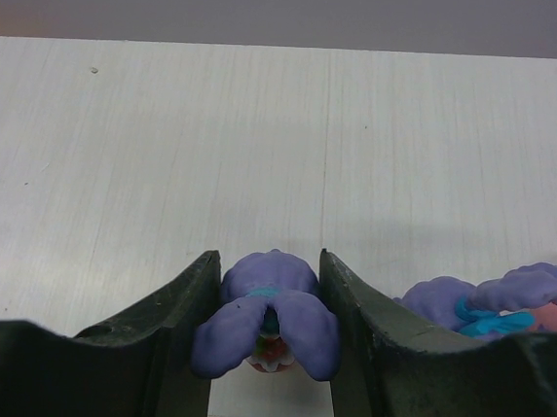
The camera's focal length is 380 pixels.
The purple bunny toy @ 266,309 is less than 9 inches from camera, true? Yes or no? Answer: Yes.
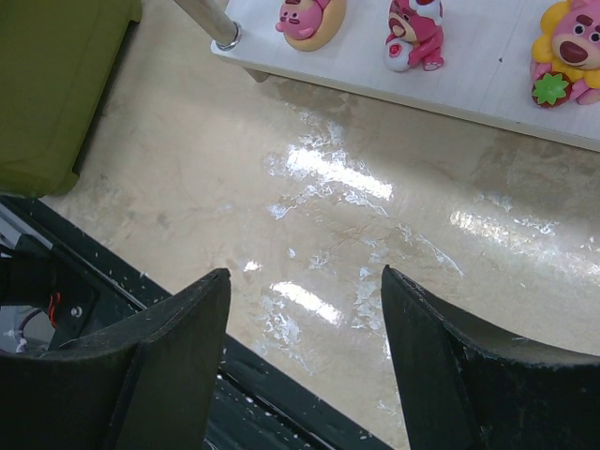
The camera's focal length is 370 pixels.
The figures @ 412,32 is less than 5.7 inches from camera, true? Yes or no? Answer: No.
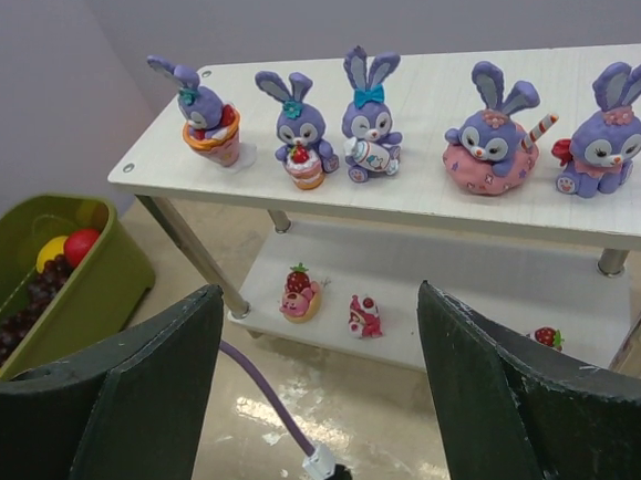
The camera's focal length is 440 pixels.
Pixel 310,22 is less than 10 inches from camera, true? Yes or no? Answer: No.
